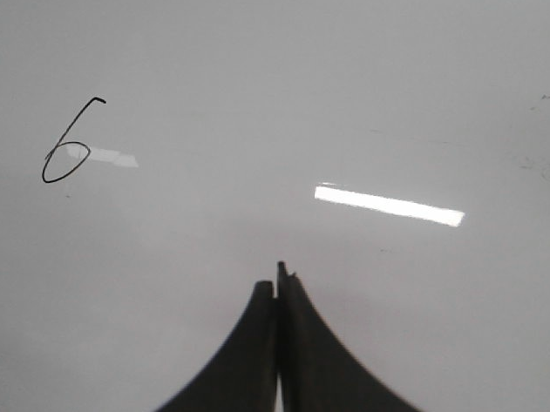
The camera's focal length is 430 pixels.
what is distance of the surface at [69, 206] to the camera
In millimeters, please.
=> 415
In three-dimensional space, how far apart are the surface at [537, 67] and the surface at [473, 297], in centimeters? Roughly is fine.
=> 19
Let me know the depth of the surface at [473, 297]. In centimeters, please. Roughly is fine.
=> 35
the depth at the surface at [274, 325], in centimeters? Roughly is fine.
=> 9
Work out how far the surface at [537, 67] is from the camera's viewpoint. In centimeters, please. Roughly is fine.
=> 34
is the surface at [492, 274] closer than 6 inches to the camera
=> No
